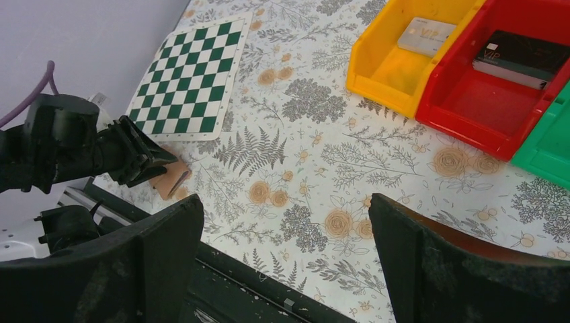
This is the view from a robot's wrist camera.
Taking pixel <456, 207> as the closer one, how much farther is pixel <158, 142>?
Close to 28.5 cm.

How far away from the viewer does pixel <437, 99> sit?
Depth: 38.9 cm.

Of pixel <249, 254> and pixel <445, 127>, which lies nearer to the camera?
Pixel <445, 127> is the nearer one.

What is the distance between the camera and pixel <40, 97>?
35.4 cm, roughly.

